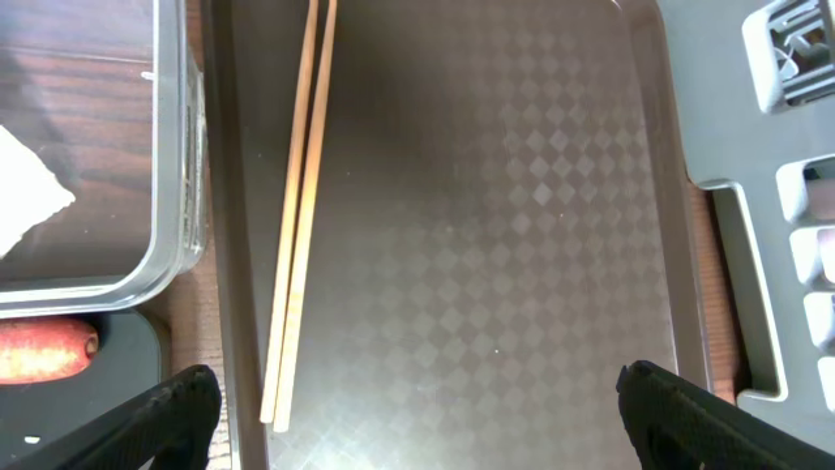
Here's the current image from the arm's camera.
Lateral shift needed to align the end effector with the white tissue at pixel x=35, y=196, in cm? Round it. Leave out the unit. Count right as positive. -18
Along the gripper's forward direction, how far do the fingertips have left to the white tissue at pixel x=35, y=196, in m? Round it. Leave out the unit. 0.11
